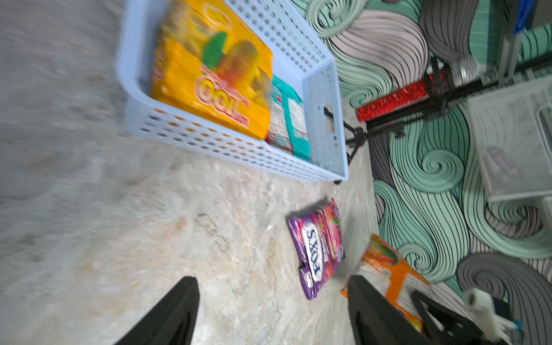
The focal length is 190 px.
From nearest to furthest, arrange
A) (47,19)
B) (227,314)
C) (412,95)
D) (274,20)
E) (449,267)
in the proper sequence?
(47,19), (227,314), (274,20), (412,95), (449,267)

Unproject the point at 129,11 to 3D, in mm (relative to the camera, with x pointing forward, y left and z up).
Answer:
(132, 98, 105)

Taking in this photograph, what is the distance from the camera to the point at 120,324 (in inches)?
6.40

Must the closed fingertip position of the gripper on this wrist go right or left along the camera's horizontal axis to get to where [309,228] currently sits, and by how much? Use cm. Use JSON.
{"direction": "right", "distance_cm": 6.5}

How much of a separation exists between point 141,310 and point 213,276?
72mm

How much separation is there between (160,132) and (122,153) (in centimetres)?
4.2

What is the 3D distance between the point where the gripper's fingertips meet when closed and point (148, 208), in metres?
0.158

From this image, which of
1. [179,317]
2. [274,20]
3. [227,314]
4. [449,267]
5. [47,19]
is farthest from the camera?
[449,267]

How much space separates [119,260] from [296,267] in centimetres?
25.4

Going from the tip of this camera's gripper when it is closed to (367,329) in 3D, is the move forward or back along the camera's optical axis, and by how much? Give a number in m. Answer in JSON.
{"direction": "back", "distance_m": 0.017}

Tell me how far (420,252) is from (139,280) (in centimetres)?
79.6

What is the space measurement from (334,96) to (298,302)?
36.8 centimetres

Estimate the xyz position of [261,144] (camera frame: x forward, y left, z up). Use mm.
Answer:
(203, 11, 31)

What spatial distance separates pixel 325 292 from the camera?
382 millimetres

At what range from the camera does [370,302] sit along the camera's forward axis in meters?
0.075

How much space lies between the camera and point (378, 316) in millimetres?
68

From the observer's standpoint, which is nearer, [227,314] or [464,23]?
[227,314]

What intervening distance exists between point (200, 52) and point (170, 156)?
0.108 m

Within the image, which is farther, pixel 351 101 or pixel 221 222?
pixel 351 101

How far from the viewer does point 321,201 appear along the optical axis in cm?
43.2

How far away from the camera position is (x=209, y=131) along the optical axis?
0.591ft

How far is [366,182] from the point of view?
2.189 feet

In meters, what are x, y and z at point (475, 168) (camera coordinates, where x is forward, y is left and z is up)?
(0.598, -0.628, 0.020)

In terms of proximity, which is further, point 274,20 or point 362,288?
point 274,20

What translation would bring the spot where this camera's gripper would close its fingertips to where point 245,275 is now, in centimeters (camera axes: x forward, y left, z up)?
(16.3, 3.7, -7.5)

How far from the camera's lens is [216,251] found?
9.29 inches

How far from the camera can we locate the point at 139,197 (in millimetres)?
188
